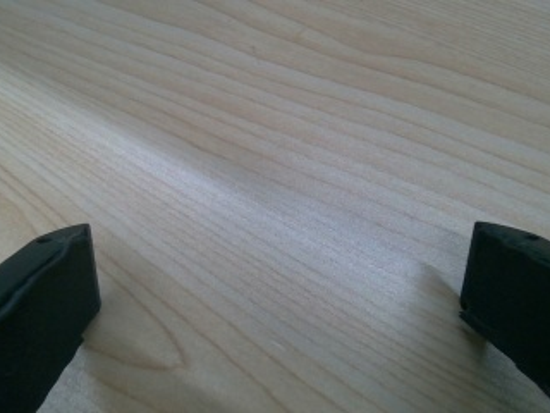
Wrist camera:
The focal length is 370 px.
How far do you reckon the spot at (201,95) is from the spot at (298,155) in centimeters?

4.2 centimetres

Please determine how far apart the spot at (76,30) and the spot at (451,95) are. Answer in centimeters.

14.9 centimetres

Compare the depth of the spot at (76,30) and the spot at (317,210). Which is farther?

the spot at (76,30)

Looking at this photo, is the spot at (201,95) or the spot at (430,386) farther from where the picture was taken?

the spot at (201,95)

The spot at (298,155) is how far from the camera in centimeters?

12.3 centimetres

What's the camera depth reading for the spot at (141,188) in centimeters?

11.5 centimetres

depth from camera for the spot at (451,95)
Answer in centimeters.

13.9 centimetres

